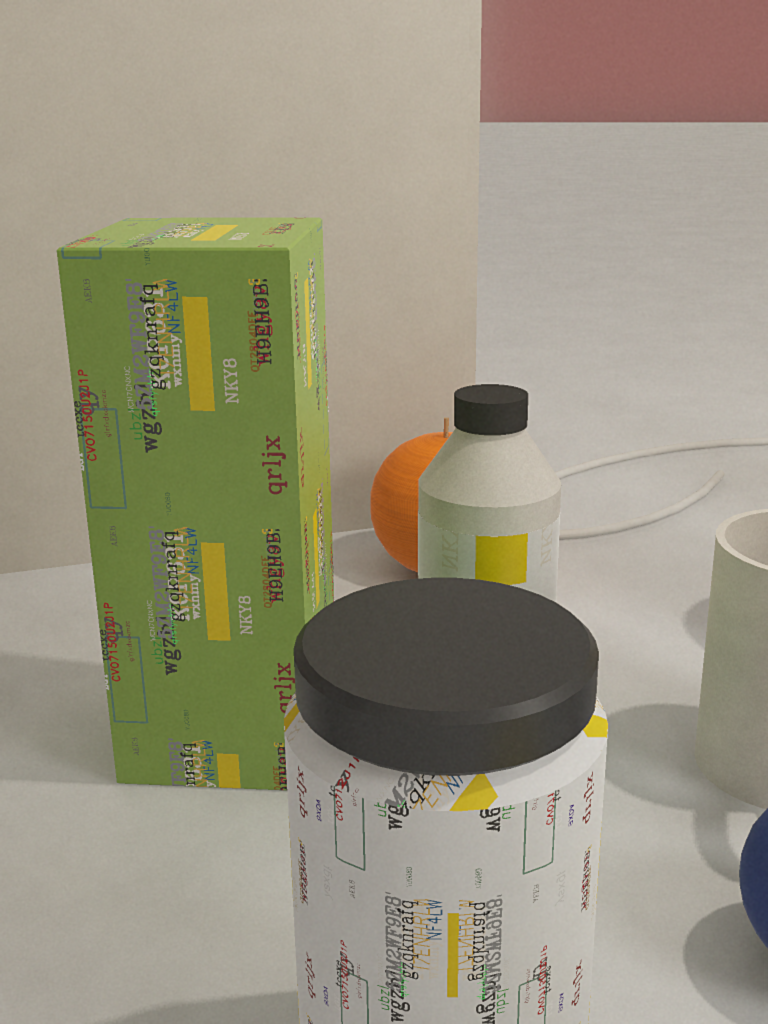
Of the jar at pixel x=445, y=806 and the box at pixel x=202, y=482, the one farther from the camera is the box.
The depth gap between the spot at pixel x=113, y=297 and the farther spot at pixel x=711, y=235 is 136cm.
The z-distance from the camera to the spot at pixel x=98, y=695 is 50cm.
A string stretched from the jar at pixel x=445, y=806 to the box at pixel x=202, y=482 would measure 18cm.
